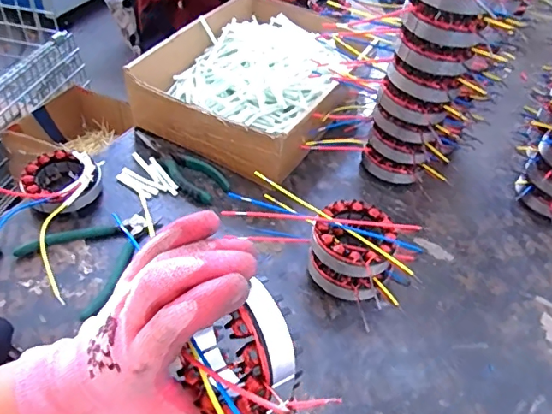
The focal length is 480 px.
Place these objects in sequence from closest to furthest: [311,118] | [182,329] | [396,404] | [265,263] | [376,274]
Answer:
[182,329] < [396,404] < [376,274] < [265,263] < [311,118]

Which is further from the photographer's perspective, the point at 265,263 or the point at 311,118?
the point at 311,118

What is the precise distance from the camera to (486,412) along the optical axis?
0.439 m

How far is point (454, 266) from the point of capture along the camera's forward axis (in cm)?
55.9

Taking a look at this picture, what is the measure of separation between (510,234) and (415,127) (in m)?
0.181

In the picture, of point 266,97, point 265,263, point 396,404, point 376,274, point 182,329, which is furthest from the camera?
point 266,97

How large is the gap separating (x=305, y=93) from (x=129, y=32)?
0.674 meters

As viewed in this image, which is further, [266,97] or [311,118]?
[266,97]

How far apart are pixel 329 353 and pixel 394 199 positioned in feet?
0.805

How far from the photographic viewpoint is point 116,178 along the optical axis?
1.958ft

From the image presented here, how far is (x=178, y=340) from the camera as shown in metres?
0.234

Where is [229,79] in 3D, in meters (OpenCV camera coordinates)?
(-0.067, -0.182, 0.695)

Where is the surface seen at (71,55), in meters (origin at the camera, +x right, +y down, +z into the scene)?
(-0.548, -0.406, 1.278)

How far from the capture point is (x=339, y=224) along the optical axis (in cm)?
49.4

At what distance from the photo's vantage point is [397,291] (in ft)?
1.701

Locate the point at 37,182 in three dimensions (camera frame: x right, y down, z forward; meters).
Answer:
(-0.289, -0.029, 0.573)

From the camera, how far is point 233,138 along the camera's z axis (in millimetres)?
587

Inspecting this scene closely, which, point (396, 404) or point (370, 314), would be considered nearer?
point (396, 404)

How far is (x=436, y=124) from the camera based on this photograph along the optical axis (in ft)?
1.961

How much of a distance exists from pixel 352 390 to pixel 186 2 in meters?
0.823

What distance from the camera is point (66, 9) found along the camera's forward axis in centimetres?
191.8

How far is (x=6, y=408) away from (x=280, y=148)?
38.2cm

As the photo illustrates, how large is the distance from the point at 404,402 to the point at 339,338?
0.265 ft
